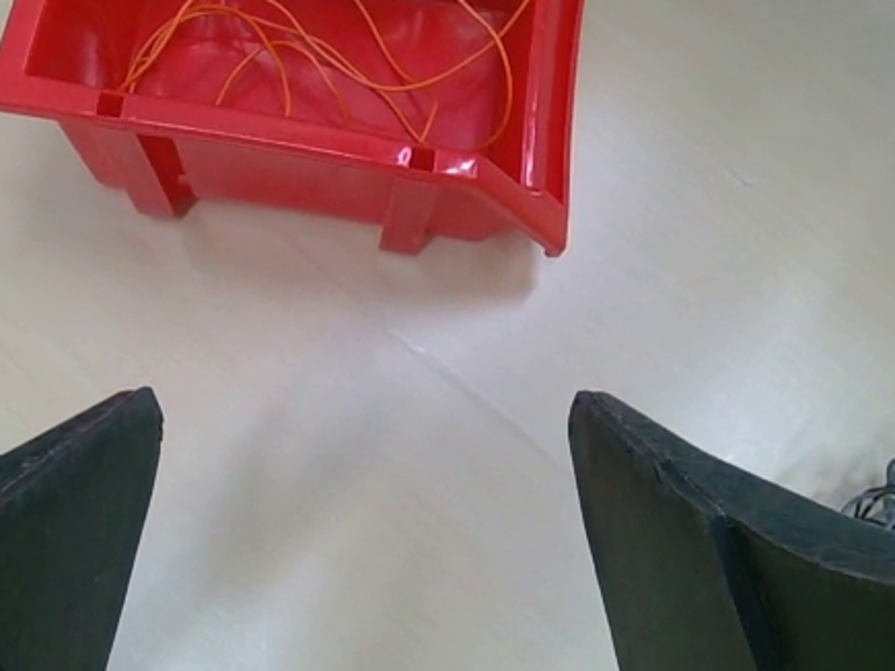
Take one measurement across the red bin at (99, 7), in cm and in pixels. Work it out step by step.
Physical size ≈ 18.8 cm
Edge pixels: (12, 4), (581, 37)
Size in pixels = sqrt((581 - 12)^2 + (37 - 4)^2) = 570 px
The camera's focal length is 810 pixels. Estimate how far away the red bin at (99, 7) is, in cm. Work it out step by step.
Depth = focal length * physical size / size in pixels = 810 * 18.8 / 570 = 26.7 cm
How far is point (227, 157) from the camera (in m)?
0.248
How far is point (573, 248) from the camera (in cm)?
30.8
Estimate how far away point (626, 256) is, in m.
0.308
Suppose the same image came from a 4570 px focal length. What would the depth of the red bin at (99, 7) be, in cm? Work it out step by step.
Depth = focal length * physical size / size in pixels = 4570 * 18.8 / 570 = 150.7 cm
